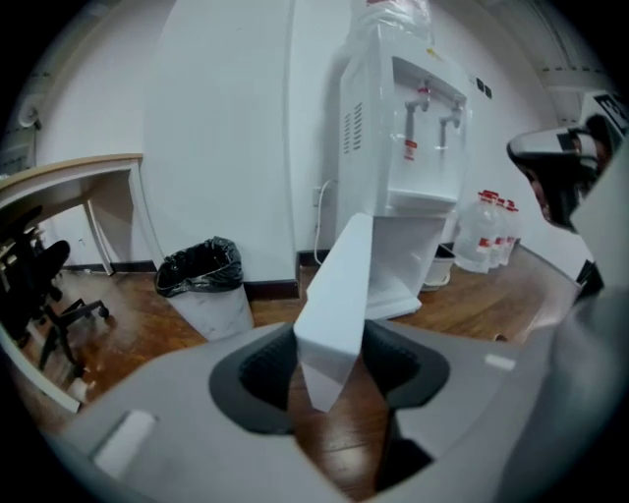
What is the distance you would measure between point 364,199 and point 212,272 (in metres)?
0.366

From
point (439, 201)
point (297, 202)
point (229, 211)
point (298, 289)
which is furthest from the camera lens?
point (297, 202)

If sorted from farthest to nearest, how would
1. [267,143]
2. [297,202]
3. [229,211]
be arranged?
[297,202], [229,211], [267,143]

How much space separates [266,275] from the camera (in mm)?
519

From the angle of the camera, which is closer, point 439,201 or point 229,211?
point 439,201

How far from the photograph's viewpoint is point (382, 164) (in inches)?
9.34

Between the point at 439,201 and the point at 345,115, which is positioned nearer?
the point at 439,201

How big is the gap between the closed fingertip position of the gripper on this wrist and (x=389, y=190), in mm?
260

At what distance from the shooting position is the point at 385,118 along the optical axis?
0.198 metres

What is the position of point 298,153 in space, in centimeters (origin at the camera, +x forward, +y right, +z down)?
(54.8, -8.2, -39.4)

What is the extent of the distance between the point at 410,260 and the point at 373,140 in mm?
344

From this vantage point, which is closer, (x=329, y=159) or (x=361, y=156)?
(x=361, y=156)

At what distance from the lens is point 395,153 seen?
9.94 inches

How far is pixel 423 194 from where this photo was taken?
0.250 metres

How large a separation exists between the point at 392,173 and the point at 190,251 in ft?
1.934

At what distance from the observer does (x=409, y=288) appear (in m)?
0.475

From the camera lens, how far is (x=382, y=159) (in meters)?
0.233

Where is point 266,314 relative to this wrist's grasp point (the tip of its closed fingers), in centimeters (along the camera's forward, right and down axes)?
(38.5, -19.5, 19.1)

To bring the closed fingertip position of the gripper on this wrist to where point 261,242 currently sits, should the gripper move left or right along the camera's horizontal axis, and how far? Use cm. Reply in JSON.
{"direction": "left", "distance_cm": 19.0}

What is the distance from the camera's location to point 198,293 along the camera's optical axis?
265 millimetres

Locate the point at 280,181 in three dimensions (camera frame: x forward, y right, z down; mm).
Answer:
(389, -106, -190)

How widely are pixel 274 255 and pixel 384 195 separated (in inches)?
14.92

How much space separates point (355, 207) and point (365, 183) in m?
0.076

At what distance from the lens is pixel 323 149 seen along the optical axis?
1.803ft

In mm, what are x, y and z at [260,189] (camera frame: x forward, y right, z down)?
(390, -164, -170)

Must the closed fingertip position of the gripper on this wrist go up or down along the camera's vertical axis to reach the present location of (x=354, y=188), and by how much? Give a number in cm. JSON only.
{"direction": "up", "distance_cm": 20.4}

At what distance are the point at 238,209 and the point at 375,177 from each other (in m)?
0.383
